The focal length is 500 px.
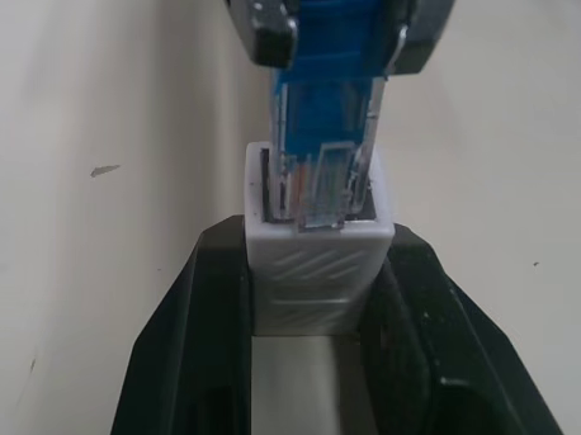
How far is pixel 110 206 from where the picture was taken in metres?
0.11

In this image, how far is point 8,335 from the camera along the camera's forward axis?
0.307 ft

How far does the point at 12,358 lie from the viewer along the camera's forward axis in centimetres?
9.1

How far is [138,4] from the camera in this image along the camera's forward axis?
16.3 centimetres

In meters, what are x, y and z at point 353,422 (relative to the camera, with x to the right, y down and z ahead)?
(0.010, 0.034, 0.086)

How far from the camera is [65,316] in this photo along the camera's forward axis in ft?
0.32

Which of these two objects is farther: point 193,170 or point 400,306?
point 193,170

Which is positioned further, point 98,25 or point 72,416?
point 98,25

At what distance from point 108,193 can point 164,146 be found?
0.062 feet

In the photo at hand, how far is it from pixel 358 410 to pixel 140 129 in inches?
3.32

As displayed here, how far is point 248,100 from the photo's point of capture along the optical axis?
0.444 ft

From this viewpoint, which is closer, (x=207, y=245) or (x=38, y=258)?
(x=207, y=245)

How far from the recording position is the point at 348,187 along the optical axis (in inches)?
2.55

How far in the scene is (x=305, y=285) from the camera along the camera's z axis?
7.7 cm

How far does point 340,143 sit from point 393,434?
4.1 cm

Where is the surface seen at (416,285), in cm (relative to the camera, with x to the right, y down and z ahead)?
(1.7, 0.9, 7.0)

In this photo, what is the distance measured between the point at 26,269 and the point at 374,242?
0.07m

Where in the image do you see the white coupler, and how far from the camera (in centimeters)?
[317,260], 7.2 centimeters
